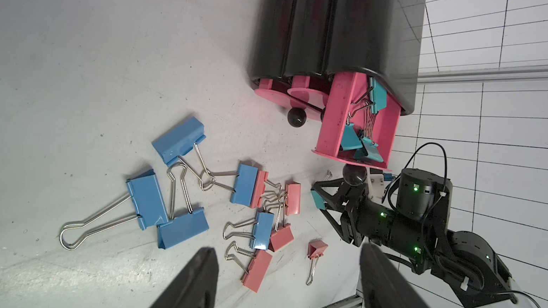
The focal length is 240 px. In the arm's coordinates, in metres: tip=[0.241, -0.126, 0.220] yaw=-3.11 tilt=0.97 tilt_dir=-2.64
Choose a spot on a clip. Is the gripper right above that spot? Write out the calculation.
Clip: pixel (144, 194)
Spot straight below the gripper: (105, 168)
Error right in the picture ≈ 0.027 m
Error up in the picture ≈ -0.030 m
Picture right, in the arm's axes = (cos(yaw), sin(yaw)) = (cos(-3.11), sin(-3.11)) = (-1.000, -0.032)
Picture up, in the arm's axes = (-sin(yaw), cos(yaw)) = (0.032, -1.000)
Move = error right * picture right + error up * picture up = 0.027 * (-1.000, -0.032) + (-0.030) * (0.032, -1.000) = (-0.028, 0.029) m
Target = tip + move = (0.241, -0.126) + (-0.028, 0.029) = (0.213, -0.097) m
Distance to move = sqrt((-0.028)^2 + 0.029^2) = 0.040 m
Lined up (within 0.02 m)? 0.040 >= 0.02, so no
